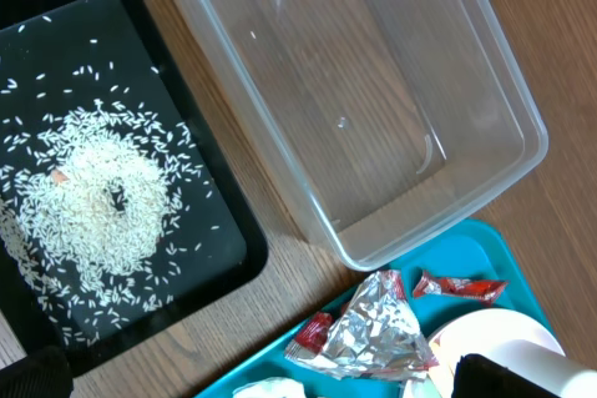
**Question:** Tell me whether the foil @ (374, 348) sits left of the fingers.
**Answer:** no

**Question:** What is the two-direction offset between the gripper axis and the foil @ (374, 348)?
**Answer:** 3.6 inches to the right, 6.5 inches down

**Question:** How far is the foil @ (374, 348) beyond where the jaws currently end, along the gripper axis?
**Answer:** 7.2 inches

